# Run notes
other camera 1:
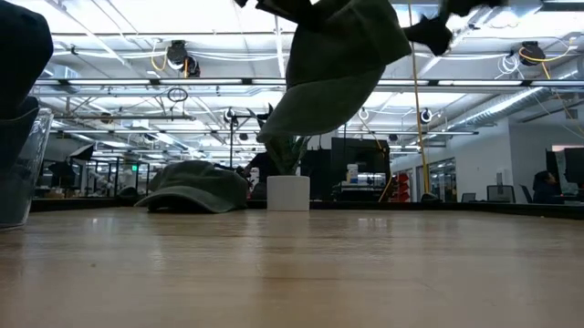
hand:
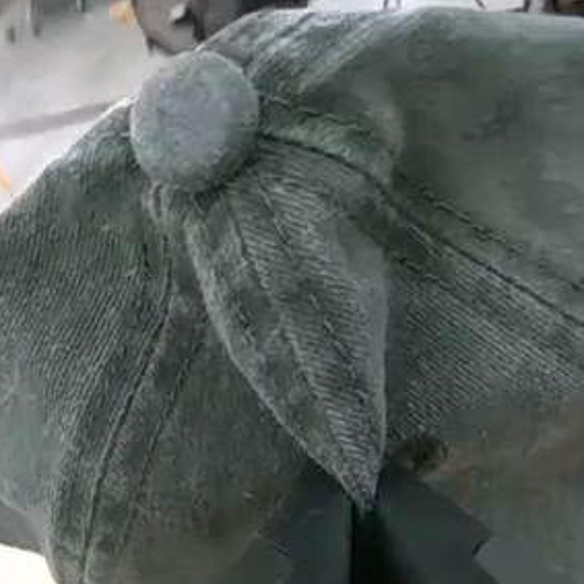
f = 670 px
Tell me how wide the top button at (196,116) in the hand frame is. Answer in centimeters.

1.8 centimeters

